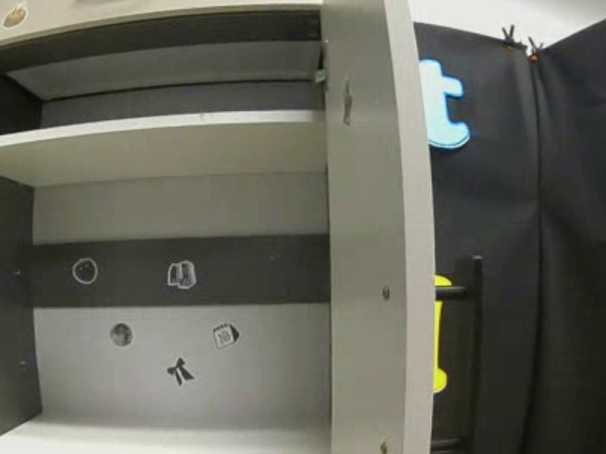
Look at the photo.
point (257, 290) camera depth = 75.4 centimeters
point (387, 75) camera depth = 25.6 centimeters
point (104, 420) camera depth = 67.9 centimeters
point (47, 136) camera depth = 49.9 centimeters
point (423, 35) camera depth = 117.6 centimeters
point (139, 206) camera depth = 75.4 centimeters
